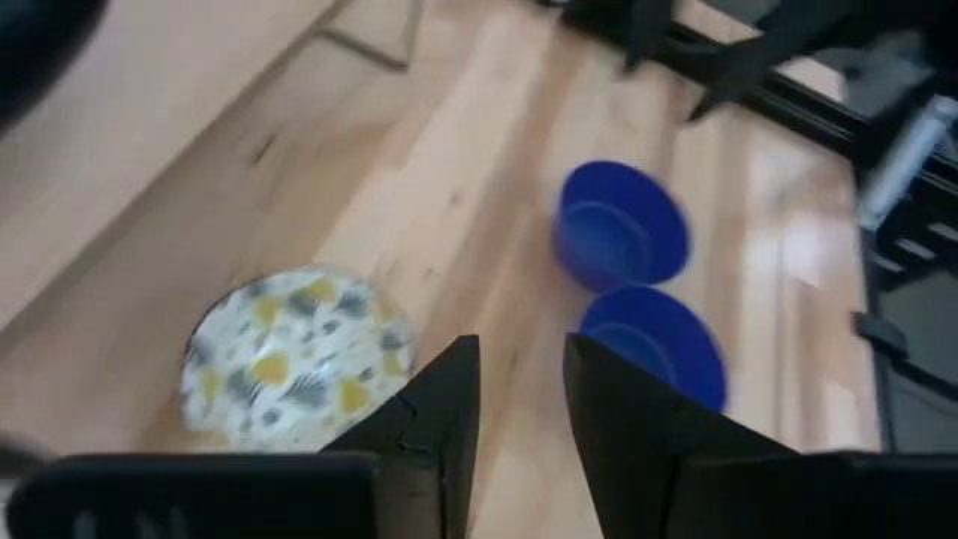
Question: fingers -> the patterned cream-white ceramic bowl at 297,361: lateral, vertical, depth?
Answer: left: 132 millimetres, down: 106 millimetres, forward: 180 millimetres

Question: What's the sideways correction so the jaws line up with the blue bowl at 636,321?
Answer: right: 114 millimetres

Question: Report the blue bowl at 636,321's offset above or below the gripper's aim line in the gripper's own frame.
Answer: down: 115 millimetres

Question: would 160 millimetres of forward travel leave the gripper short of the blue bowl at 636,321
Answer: yes

